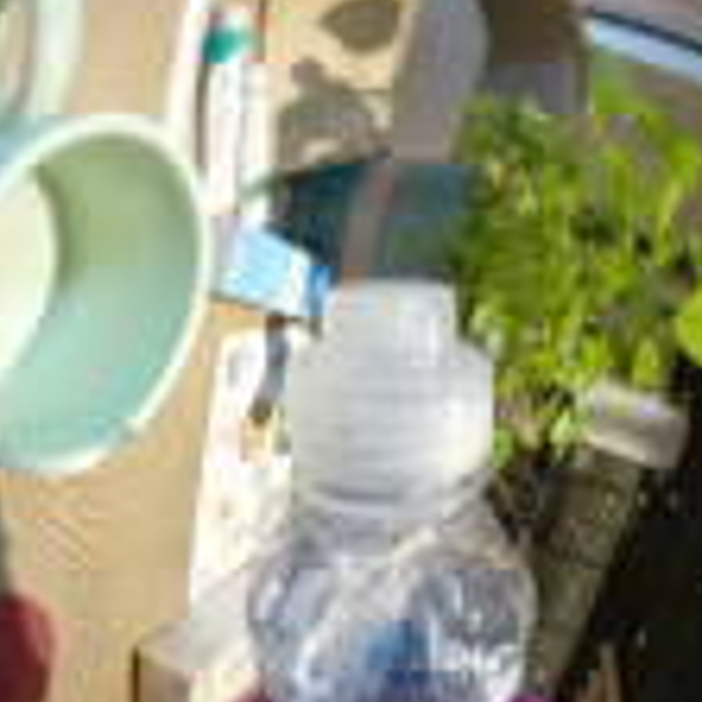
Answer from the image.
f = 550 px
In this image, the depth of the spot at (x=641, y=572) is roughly 5086mm.
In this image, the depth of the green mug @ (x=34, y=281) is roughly 192mm.
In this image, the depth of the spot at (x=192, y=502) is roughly 361mm.
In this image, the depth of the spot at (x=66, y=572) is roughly 250mm.
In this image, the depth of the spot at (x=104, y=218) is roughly 183mm.
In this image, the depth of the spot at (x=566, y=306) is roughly 327mm.
